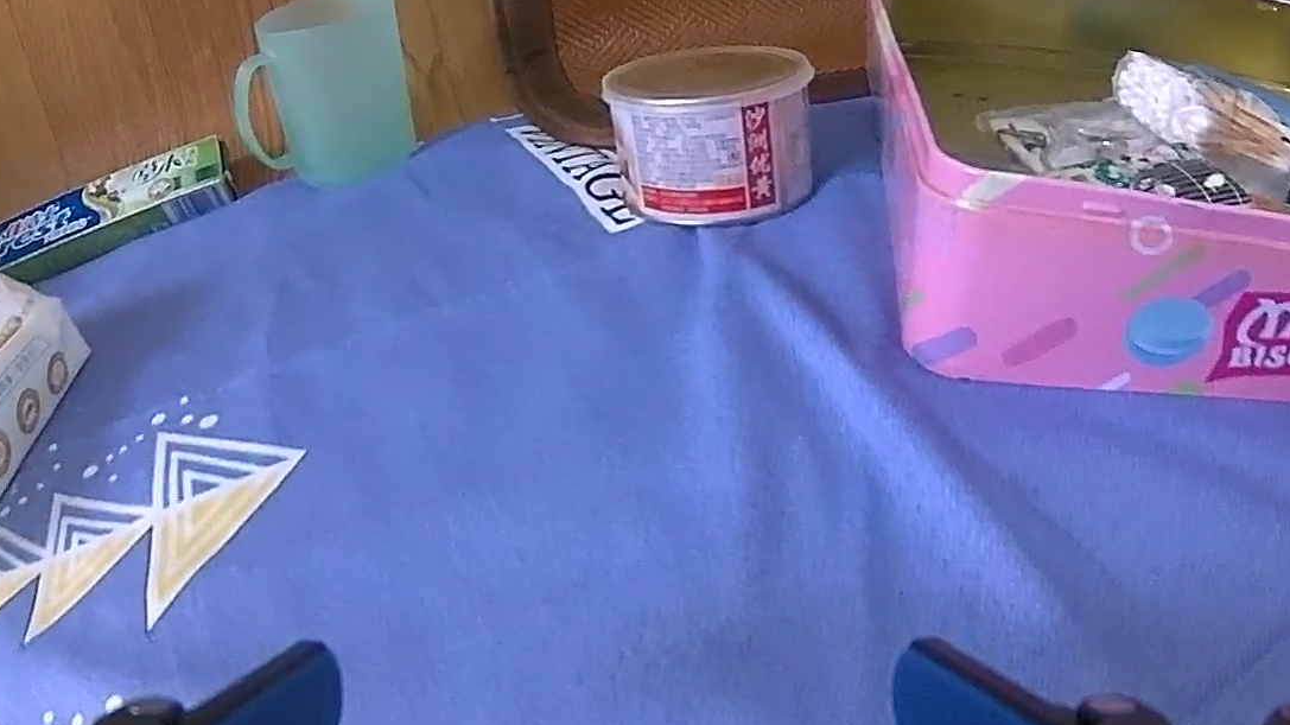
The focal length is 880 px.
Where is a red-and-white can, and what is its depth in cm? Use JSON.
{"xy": [711, 123], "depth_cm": 31.4}
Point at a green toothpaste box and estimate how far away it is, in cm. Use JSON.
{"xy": [183, 183], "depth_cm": 45.3}
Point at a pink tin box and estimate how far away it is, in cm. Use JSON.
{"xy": [1027, 279], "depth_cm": 22.8}
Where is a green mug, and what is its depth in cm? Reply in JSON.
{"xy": [328, 53], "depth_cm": 41.5}
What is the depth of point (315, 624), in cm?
21.6
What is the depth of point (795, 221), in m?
0.335
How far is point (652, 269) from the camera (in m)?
0.324
